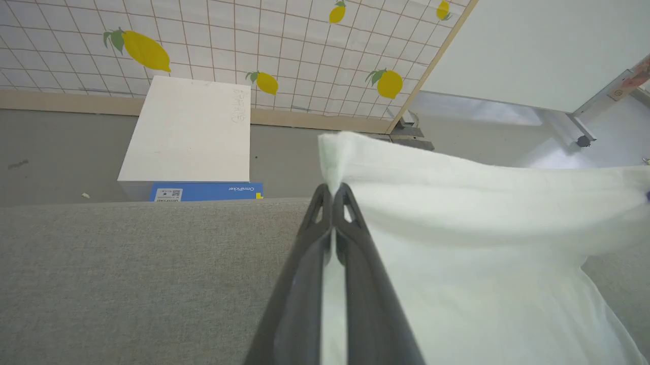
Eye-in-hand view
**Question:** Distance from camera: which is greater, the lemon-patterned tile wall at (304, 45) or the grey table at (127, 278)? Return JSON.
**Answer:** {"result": "lemon-patterned tile wall"}

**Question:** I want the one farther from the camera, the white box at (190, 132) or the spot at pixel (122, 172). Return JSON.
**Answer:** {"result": "white box at (190, 132)"}

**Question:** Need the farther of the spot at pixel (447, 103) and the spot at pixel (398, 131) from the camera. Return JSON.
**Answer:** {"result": "spot at pixel (447, 103)"}

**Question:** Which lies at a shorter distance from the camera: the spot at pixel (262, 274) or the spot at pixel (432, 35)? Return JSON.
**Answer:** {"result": "spot at pixel (262, 274)"}

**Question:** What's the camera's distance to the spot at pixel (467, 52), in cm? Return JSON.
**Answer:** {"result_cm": 86.8}

